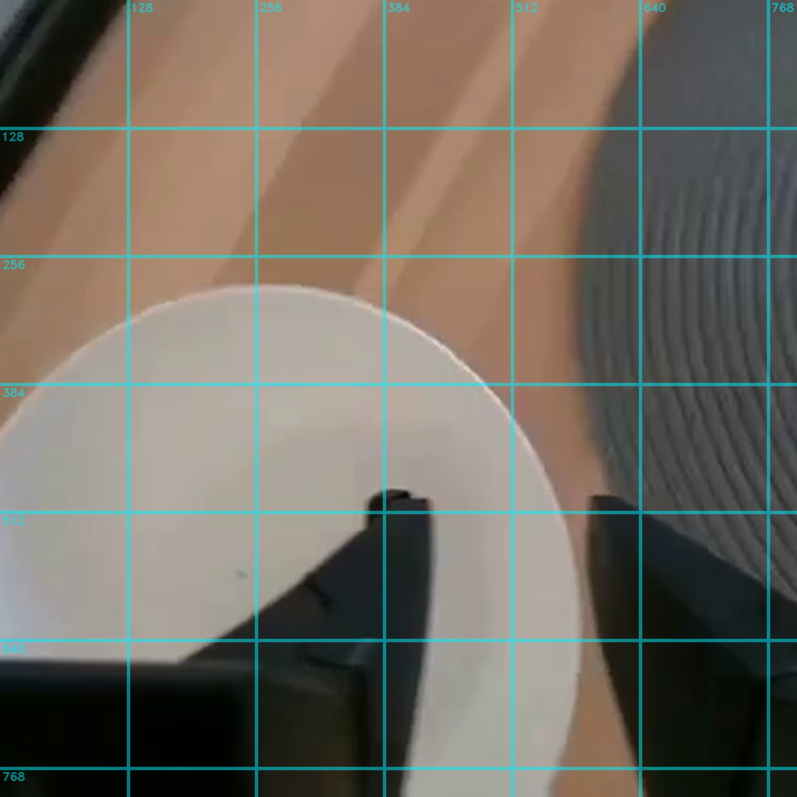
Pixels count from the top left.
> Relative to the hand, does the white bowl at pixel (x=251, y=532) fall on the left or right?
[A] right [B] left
[B] left
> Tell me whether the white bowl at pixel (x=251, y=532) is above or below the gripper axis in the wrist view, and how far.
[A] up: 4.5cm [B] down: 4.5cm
[B] down: 4.5cm
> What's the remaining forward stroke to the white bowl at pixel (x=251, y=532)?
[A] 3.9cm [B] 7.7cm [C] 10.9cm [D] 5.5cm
[B] 7.7cm
